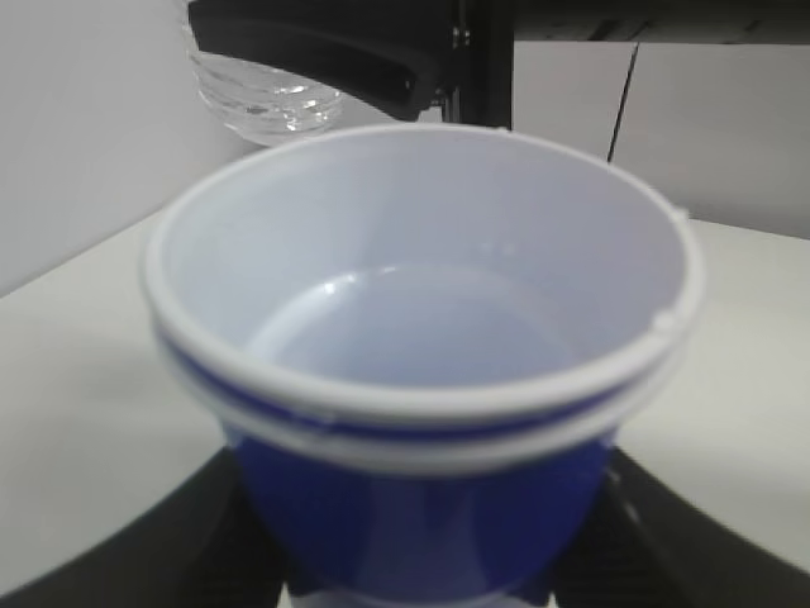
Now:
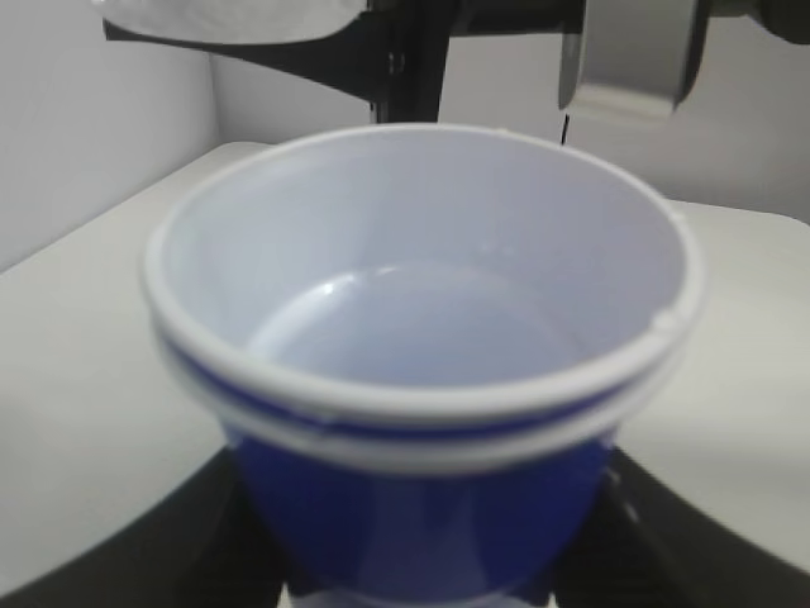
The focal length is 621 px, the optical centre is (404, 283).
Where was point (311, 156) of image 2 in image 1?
moved
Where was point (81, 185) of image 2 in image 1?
[138, 183]
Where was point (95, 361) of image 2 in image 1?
[147, 353]
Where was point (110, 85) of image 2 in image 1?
[171, 87]
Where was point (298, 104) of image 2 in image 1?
[347, 112]
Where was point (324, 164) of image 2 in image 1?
moved
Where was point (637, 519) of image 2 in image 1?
on the gripper
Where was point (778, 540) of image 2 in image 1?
out of view
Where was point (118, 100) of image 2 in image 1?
[177, 102]
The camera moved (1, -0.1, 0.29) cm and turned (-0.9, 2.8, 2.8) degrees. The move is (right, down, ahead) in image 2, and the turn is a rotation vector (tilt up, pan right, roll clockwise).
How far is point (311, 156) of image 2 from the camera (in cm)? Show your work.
In image 1: it moved, so can't triangulate
Estimated depth ~ 10.7 cm
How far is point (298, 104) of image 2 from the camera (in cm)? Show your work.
In image 1: (347, 112)
Lens distortion: small
Without the rotation = (347, 112) rotated by (0.9, -2.8, -2.8) degrees = (307, 104)
Disparity in x = 307 - 298 = 9 px, too small to triangulate
Estimated depth ~ 66.0 cm
